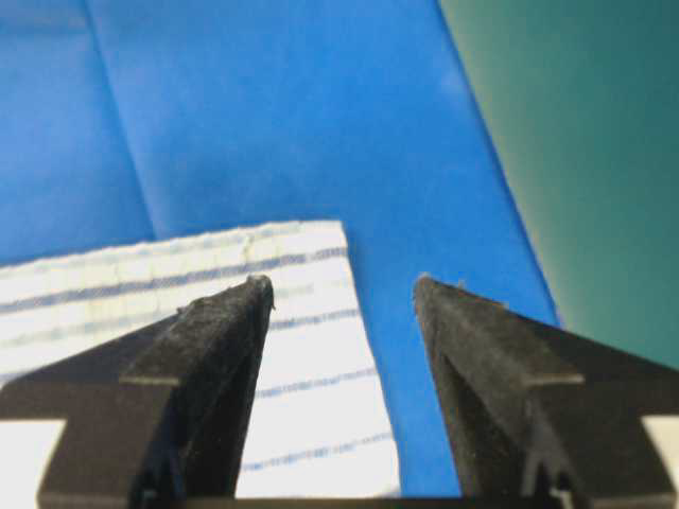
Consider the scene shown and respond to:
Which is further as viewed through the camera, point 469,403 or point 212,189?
point 212,189

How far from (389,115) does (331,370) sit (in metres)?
0.137

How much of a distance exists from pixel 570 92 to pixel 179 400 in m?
0.348

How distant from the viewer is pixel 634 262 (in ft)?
1.139

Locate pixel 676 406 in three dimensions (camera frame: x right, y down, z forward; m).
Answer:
(0.039, 0.016, 0.079)

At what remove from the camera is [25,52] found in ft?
1.054

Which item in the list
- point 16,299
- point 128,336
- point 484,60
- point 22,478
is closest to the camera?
point 22,478

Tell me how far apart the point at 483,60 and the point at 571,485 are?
33.3cm

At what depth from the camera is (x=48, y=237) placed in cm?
29.3

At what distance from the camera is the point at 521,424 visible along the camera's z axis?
0.289ft

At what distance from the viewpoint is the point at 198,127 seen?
1.068 ft

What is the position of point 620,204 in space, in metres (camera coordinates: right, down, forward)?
(0.149, -0.031, 0.360)

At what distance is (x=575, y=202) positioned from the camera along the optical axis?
354mm

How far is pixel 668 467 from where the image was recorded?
0.250 ft

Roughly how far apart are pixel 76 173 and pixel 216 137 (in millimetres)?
65

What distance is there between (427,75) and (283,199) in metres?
0.109

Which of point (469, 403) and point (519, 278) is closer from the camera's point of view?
point (469, 403)

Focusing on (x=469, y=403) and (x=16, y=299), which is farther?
(x=16, y=299)

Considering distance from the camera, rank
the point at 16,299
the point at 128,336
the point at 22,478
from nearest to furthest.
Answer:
the point at 22,478 < the point at 128,336 < the point at 16,299

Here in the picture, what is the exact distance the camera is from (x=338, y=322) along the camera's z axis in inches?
11.89

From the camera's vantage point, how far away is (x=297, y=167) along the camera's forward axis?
32.9 cm

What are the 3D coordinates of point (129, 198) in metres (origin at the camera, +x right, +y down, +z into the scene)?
(-0.091, -0.029, 0.306)

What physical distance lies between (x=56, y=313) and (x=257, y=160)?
11.3cm
